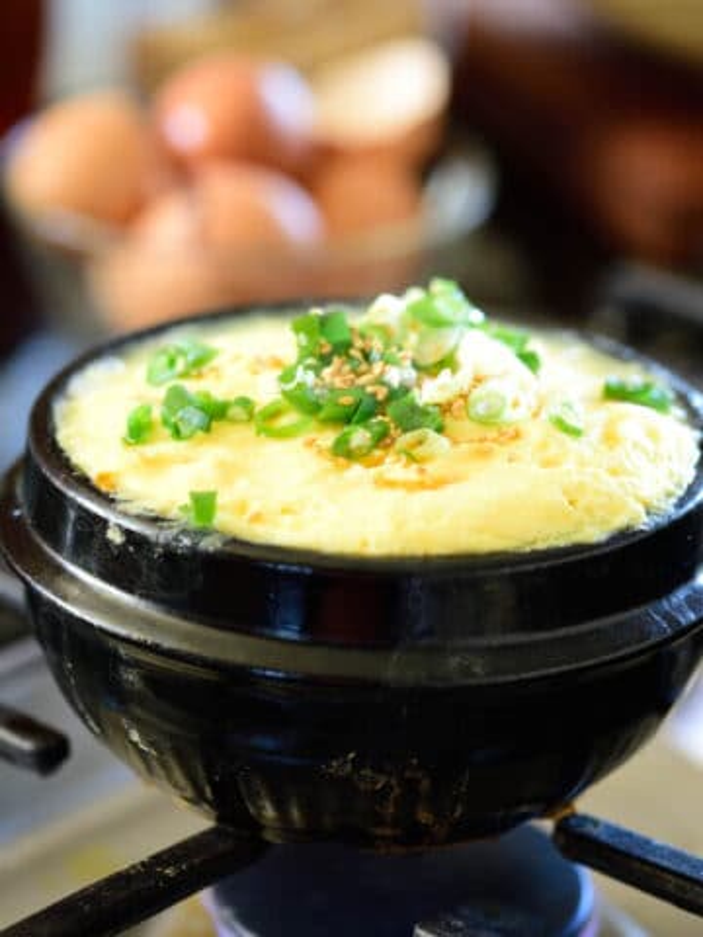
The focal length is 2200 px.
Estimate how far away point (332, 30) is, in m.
0.67
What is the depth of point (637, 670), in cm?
33.8
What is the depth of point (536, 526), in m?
0.33
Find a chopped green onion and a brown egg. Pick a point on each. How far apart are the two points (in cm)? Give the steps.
Chopped green onion: pixel (442, 305), depth ≈ 36.1 cm
Brown egg: pixel (209, 246), depth ≈ 53.0 cm
Offset in the image plane ≈ 5.6 cm
Depth offset = 53.0 - 36.1 = 16.9 cm
Total distance = √(offset in the image plane² + depth offset²) = √(5.6² + 16.9²) = 17.8 cm
